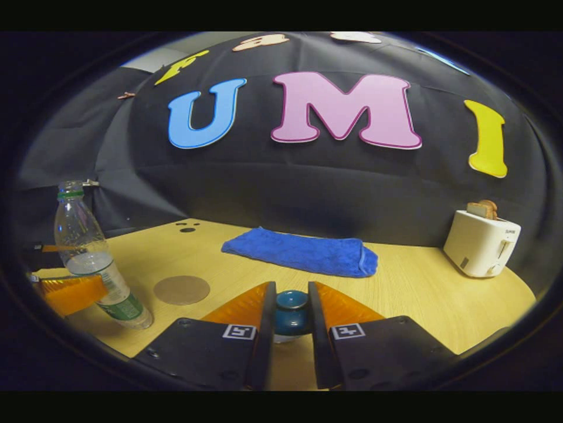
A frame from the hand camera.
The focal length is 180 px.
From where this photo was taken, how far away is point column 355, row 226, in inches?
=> Approximately 17.8in
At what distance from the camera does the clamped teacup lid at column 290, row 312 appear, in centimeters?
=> Approximately 10.4cm
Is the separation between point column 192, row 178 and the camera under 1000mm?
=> Yes
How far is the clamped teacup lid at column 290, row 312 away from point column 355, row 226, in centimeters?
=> Approximately 40.0cm
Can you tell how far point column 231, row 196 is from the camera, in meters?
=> Approximately 0.542m
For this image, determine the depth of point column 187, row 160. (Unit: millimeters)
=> Approximately 542mm
